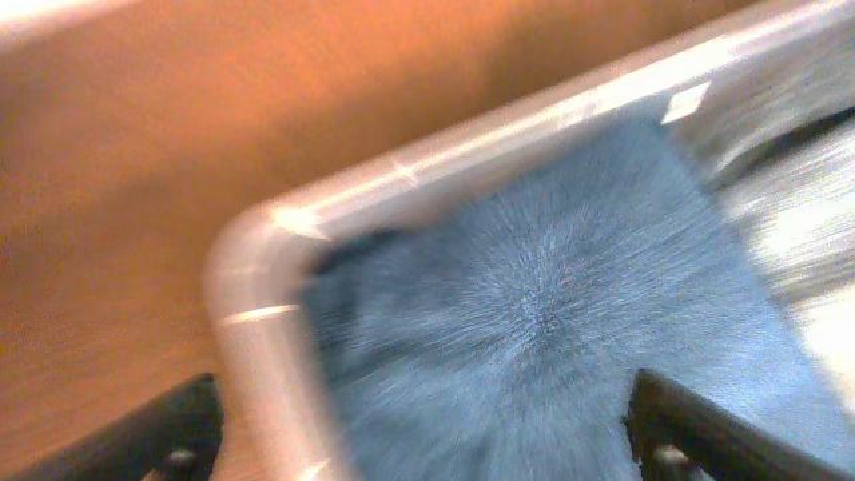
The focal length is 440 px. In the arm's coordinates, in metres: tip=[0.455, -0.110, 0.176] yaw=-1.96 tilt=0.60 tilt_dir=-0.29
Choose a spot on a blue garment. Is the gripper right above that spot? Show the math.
Blue garment: pixel (494, 315)
Spot straight below the gripper: (435, 359)
Error right in the image ≈ 0.021 m
Error up in the image ≈ 0.015 m
Image right, in the arm's axes = (cos(yaw), sin(yaw)) = (cos(-1.96), sin(-1.96)) = (-0.379, -0.925)
Image up, in the arm's axes = (-sin(yaw), cos(yaw)) = (0.925, -0.379)
Move = error right × image right + error up × image up = 0.021 × (-0.379, -0.925) + 0.015 × (0.925, -0.379) = (0.006, -0.025) m
Goal = tip + move = (0.455, -0.110) + (0.006, -0.025) = (0.461, -0.135) m
Distance to move = √(0.006² + (-0.025)²) = 0.026 m
Lined up (within 0.02 m)? 0.026 ≥ 0.02, so no
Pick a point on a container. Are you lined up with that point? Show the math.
Container: pixel (687, 78)
Spot straight below the gripper: (435, 359)
Error right in the image ≈ 0.090 m
Error up in the image ≈ 0.102 m
Image right, in the arm's axes = (cos(yaw), sin(yaw)) = (cos(-1.96), sin(-1.96)) = (-0.379, -0.925)
Image up, in the arm's axes = (-sin(yaw), cos(yaw)) = (0.925, -0.379)
Move = error right × image right + error up × image up = 0.090 × (-0.379, -0.925) + 0.102 × (0.925, -0.379) = (0.060, -0.122) m
Goal = tip + move = (0.455, -0.110) + (0.060, -0.122) = (0.515, -0.232) m
Distance to move = √(0.060² + (-0.122)²) = 0.136 m
Lined up (within 0.02 m)? 0.136 ≥ 0.02, so no
